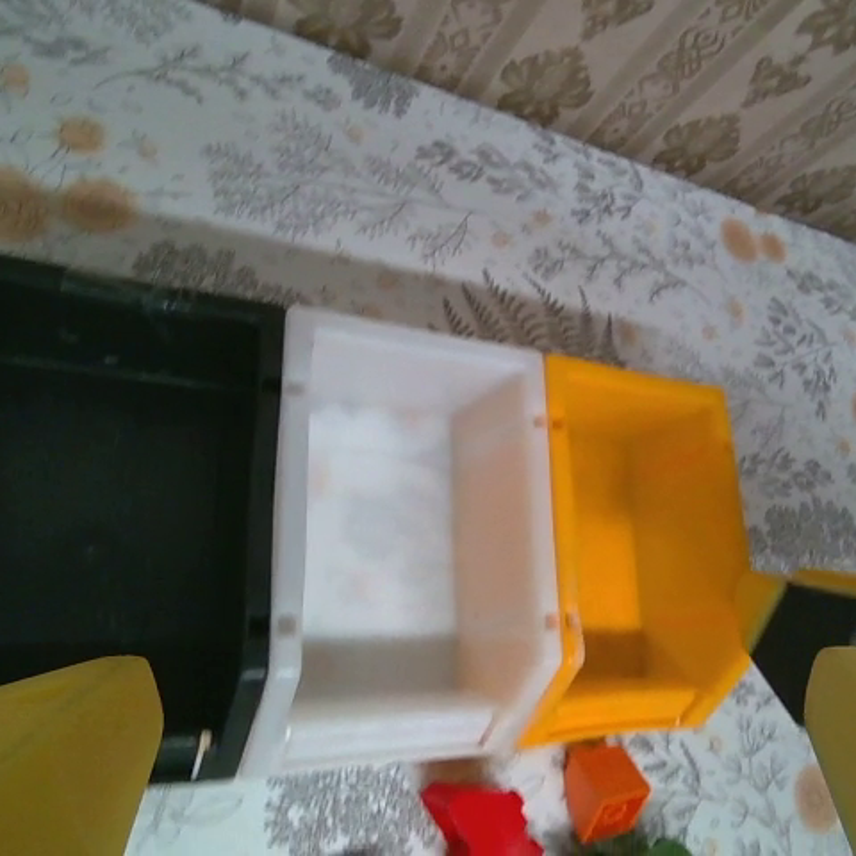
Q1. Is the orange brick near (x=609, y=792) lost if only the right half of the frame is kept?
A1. no

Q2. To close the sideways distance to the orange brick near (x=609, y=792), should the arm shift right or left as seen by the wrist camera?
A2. right

